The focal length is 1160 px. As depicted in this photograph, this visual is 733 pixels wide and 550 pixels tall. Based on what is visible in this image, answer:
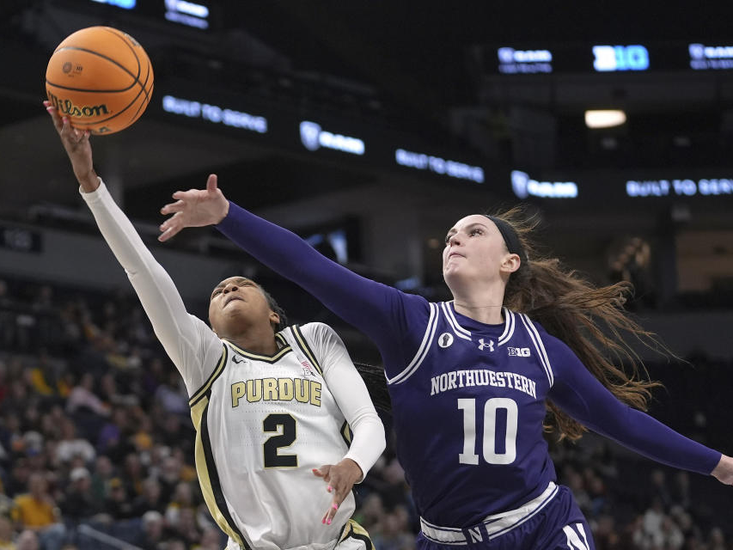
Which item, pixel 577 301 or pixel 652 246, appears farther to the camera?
pixel 652 246

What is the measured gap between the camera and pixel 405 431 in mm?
4273

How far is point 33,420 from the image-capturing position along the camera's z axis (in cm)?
1197

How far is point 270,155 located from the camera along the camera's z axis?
2418 centimetres

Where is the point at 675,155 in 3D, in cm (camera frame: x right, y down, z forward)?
(763, -293, 2851)

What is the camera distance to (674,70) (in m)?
29.4

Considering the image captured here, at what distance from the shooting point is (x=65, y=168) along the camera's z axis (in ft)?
80.4

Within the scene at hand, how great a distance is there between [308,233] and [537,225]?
23703 millimetres

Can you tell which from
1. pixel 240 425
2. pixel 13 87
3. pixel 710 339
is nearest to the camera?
pixel 240 425

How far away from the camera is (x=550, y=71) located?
29019 millimetres

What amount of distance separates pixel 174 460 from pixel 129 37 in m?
7.72

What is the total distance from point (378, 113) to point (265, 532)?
2127cm

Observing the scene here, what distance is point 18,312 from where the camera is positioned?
15.6 metres

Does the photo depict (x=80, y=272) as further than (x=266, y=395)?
Yes

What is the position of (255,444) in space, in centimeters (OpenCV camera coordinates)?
(-41, 63, 432)

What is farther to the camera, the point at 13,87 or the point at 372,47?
the point at 372,47

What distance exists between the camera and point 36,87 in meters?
19.3

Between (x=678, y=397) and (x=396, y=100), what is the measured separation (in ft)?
33.9

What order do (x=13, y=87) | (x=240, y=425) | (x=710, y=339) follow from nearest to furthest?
(x=240, y=425) < (x=13, y=87) < (x=710, y=339)

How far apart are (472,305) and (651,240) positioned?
27.7 m

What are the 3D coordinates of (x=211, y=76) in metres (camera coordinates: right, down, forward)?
(-2.98, -3.84, 22.32)

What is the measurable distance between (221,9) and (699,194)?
12.3 meters

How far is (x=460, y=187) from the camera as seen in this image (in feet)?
84.6
